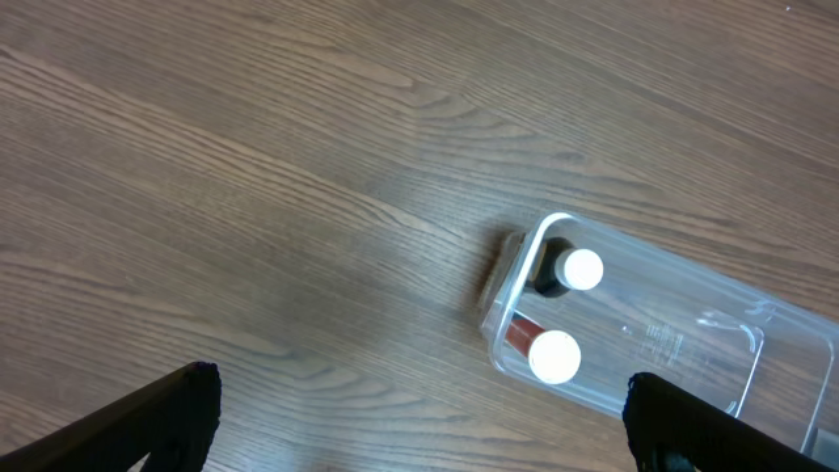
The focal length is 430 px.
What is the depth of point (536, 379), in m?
0.31
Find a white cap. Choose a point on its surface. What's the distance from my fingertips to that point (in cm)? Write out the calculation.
Where the fingertips would meet: at (417, 387), depth ≈ 9.5 cm
White cap: at (555, 355), depth ≈ 27.6 cm
Ahead = object depth - fingertip depth = 27.6 - 9.5 = 18.1 cm
Right of the fingertips ≈ 8.8 cm
Down from the fingertips ≈ 4.3 cm
Total distance = √(ahead² + right² + down²) = √(18.1² + 8.8² + 4.3²) = 20.6 cm
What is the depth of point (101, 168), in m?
0.38
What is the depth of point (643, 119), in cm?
43.8
